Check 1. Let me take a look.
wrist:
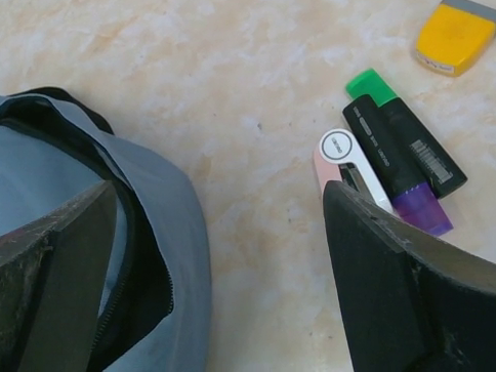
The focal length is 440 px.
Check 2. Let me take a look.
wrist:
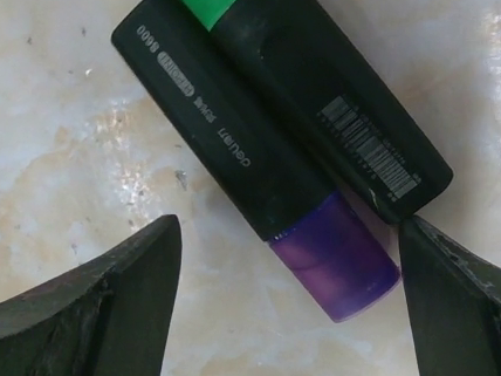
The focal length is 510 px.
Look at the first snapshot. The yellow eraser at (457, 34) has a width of 0.043 metres.
